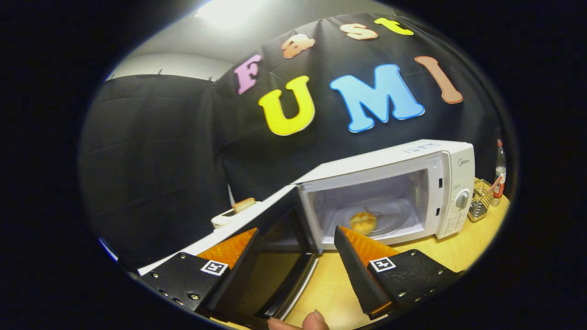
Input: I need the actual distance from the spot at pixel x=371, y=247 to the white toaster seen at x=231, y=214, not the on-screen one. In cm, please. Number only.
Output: 48.8
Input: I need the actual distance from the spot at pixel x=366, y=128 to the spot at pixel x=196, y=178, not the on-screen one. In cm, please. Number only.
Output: 94.4
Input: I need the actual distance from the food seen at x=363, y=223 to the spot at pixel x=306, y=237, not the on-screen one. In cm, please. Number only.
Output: 14.2
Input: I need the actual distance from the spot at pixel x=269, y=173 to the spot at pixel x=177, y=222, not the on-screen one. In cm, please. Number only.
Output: 64.3
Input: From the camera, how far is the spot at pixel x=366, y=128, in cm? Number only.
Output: 51.8
